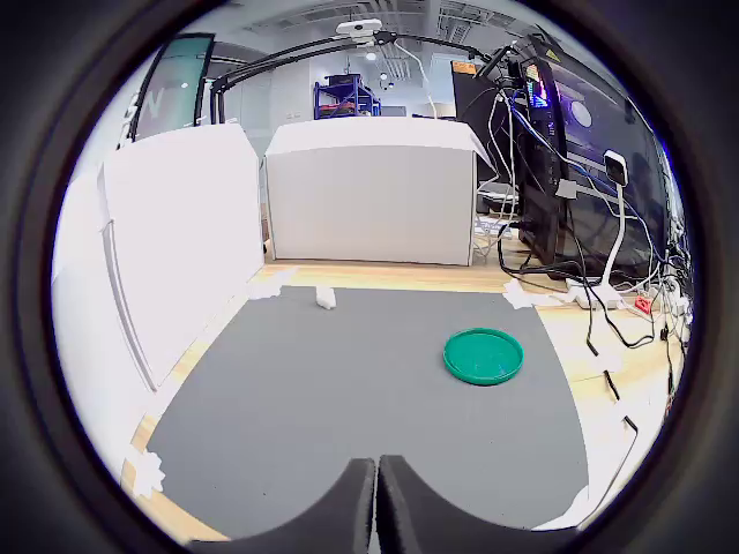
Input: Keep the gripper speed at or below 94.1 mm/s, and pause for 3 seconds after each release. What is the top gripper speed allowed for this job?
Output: The top gripper speed allowed is 94.1 mm/s.
Input: what is distance of the surface at (215, 426) to the camera
No need to be exact.
Output: Close to 0.22m.
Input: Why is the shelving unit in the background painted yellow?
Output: It isn't yellow; it's blue.
Input: Guess how far the spot @ (326, 297) is from the lens. No need to be exact.
Output: About 0.42m from the camera.
Input: Please estimate how far the spot @ (326, 297) lies from the green lid @ (484, 357). No need to be exact.
Output: About 0.21m apart.
Input: Guess how far the surface at (470, 441) is from the lens. No need to be exact.
Output: The depth is 0.21m.
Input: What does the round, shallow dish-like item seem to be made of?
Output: Plastic, by the look of it
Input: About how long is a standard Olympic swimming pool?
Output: A standard Olympic swimming pool is 50 metres long.
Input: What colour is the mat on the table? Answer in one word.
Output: Grey
